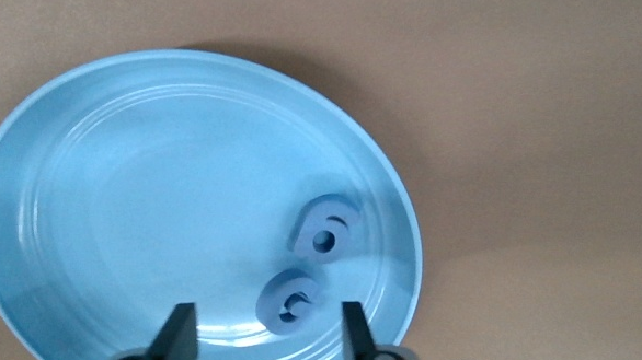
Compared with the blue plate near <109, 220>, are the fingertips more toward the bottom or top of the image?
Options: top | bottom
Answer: bottom
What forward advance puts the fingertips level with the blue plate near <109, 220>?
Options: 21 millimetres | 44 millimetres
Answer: 44 millimetres
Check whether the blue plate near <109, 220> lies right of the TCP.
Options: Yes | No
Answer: No
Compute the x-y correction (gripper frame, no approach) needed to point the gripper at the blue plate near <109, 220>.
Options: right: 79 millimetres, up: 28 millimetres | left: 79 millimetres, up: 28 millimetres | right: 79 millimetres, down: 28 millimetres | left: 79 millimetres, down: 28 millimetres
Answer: left: 79 millimetres, up: 28 millimetres
